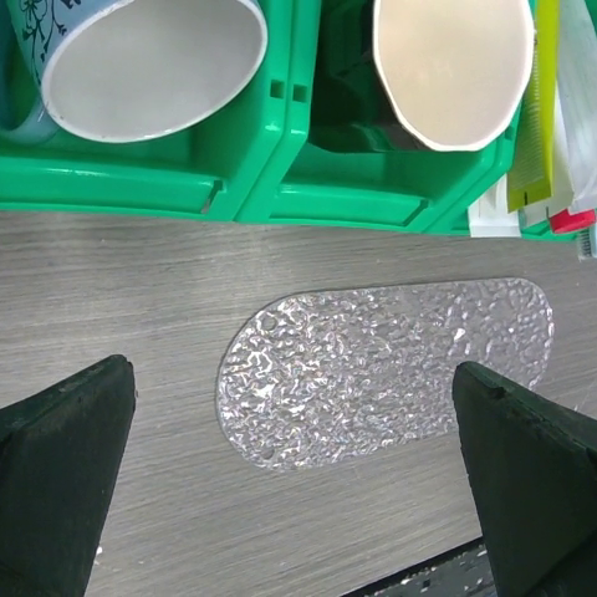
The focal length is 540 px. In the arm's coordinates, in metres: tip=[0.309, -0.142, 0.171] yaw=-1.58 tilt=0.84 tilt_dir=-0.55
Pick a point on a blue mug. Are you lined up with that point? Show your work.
Blue mug: pixel (141, 65)
Spot straight below the gripper: (150, 289)
Gap right in the image: about -0.014 m
Gap up in the image: about 0.098 m
Image right, in the arm's axes = (cos(yaw), sin(yaw)) = (cos(-1.58), sin(-1.58)) = (-0.009, -1.000)
Image up, in the arm's axes = (-sin(yaw), cos(yaw)) = (1.000, -0.009)
Move = gap right * image right + gap up * image up = -0.014 * (-0.009, -1.000) + 0.098 * (1.000, -0.009) = (0.098, 0.013) m
Target = tip + move = (0.309, -0.142) + (0.098, 0.013) = (0.407, -0.129) m
Length of the move = sqrt(0.098^2 + 0.013^2) = 0.099 m
Lined up (within 0.02 m)? 0.099 >= 0.02, so no
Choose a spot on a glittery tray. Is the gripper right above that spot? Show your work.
Glittery tray: pixel (342, 357)
Spot straight below the gripper: (150, 289)
Gap right in the image: about 0.123 m
Gap up in the image: about -0.054 m
Image right, in the arm's axes = (cos(yaw), sin(yaw)) = (cos(-1.58), sin(-1.58)) = (-0.009, -1.000)
Image up, in the arm's axes = (-sin(yaw), cos(yaw)) = (1.000, -0.009)
Move = gap right * image right + gap up * image up = 0.123 * (-0.009, -1.000) + (-0.054) * (1.000, -0.009) = (-0.055, -0.123) m
Target = tip + move = (0.309, -0.142) + (-0.055, -0.123) = (0.254, -0.265) m
Length of the move = sqrt((-0.055)^2 + (-0.123)^2) = 0.135 m
Lined up (within 0.02 m)? 0.135 >= 0.02, so no
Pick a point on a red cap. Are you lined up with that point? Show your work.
Red cap: pixel (566, 223)
Spot straight below the gripper: (150, 289)
Gap right in the image: about 0.237 m
Gap up in the image: about 0.033 m
Image right, in the arm's axes = (cos(yaw), sin(yaw)) = (cos(-1.58), sin(-1.58)) = (-0.009, -1.000)
Image up, in the arm's axes = (-sin(yaw), cos(yaw)) = (1.000, -0.009)
Move = gap right * image right + gap up * image up = 0.237 * (-0.009, -1.000) + 0.033 * (1.000, -0.009) = (0.031, -0.237) m
Target = tip + move = (0.309, -0.142) + (0.031, -0.237) = (0.340, -0.379) m
Length of the move = sqrt(0.031^2 + (-0.237)^2) = 0.239 m
Lined up (within 0.02 m)? 0.239 >= 0.02, so no
